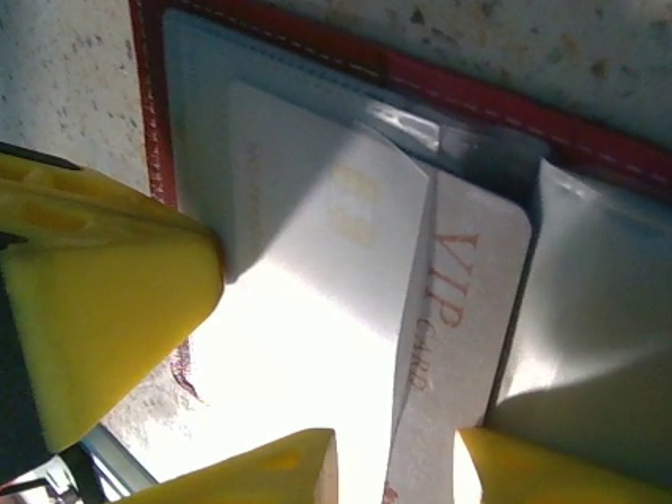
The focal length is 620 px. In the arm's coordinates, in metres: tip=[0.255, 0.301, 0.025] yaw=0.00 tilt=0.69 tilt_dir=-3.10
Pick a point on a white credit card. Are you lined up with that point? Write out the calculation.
White credit card: pixel (466, 303)
Where the gripper would land if lowered straight down: (421, 433)
Offset right in the picture ≈ 0.007 m
Offset up in the picture ≈ 0.028 m
Picture right, in the arm's axes = (cos(yaw), sin(yaw)) = (cos(0.00), sin(0.00)) = (1.000, 0.000)
Picture up, in the arm's axes = (-sin(yaw), cos(yaw)) = (0.000, 1.000)
Move = offset right × picture right + offset up × picture up = 0.007 × (1.000, 0.000) + 0.028 × (0.000, 1.000) = (0.007, 0.028) m
New position = tip + move = (0.255, 0.301) + (0.007, 0.028) = (0.262, 0.329) m
Distance to move = √(0.007² + 0.028²) = 0.029 m
Lined up (within 0.02 m)? 0.029 ≥ 0.02, so no
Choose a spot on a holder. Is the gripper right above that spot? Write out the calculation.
Holder: pixel (636, 169)
Where the gripper would land if lowered straight down: (421, 433)
Offset right in the picture ≈ 0.024 m
Offset up in the picture ≈ 0.049 m
Picture right, in the arm's axes = (cos(yaw), sin(yaw)) = (cos(0.00), sin(0.00)) = (1.000, 0.000)
Picture up, in the arm's axes = (-sin(yaw), cos(yaw)) = (0.000, 1.000)
Move = offset right × picture right + offset up × picture up = 0.024 × (1.000, 0.000) + 0.049 × (0.000, 1.000) = (0.024, 0.049) m
New position = tip + move = (0.255, 0.301) + (0.024, 0.049) = (0.279, 0.350) m
Distance to move = √(0.024² + 0.049²) = 0.055 m
Lined up (within 0.02 m)? 0.055 ≥ 0.02, so no
